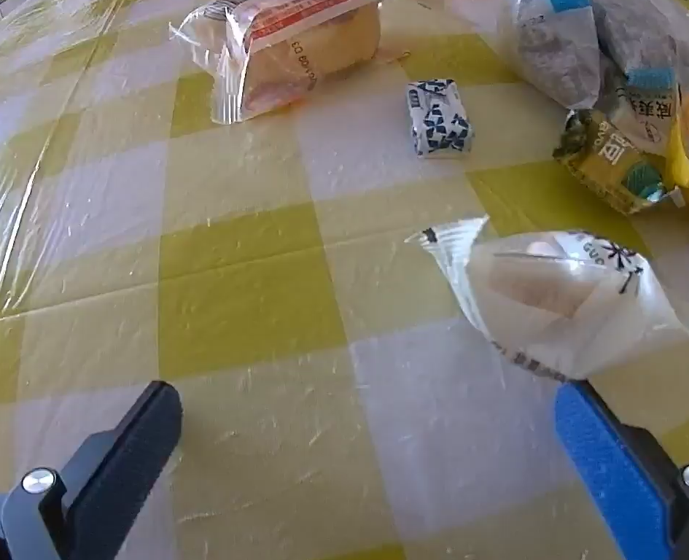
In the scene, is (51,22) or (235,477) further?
(51,22)

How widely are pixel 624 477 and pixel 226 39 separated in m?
0.197

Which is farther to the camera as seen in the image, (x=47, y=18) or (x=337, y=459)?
(x=47, y=18)

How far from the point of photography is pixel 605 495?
0.074 metres

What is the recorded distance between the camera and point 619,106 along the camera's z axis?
0.516 ft

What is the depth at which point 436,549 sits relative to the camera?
0.094m

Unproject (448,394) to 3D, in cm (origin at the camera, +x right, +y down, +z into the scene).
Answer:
(2.8, 3.1, 11.6)

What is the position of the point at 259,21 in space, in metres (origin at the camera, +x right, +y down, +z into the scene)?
(-0.035, -0.100, 0.153)

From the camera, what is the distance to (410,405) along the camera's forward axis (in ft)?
0.376

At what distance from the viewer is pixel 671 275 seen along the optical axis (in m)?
0.130

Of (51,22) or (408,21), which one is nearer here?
(408,21)

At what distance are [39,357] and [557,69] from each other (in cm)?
22.5

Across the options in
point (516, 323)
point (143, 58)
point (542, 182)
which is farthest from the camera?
point (143, 58)

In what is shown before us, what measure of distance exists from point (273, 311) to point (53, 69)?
0.882ft

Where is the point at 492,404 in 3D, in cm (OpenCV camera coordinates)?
(3.9, 3.4, 11.3)

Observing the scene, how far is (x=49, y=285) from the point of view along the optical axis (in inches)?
5.59

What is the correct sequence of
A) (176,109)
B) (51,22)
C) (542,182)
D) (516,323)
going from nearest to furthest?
1. (516,323)
2. (542,182)
3. (176,109)
4. (51,22)

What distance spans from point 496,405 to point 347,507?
4.8cm

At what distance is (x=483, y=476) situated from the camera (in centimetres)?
10.3

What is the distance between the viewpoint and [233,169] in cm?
16.7

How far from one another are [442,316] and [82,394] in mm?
113

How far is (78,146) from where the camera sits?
0.187m

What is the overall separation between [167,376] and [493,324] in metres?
0.091
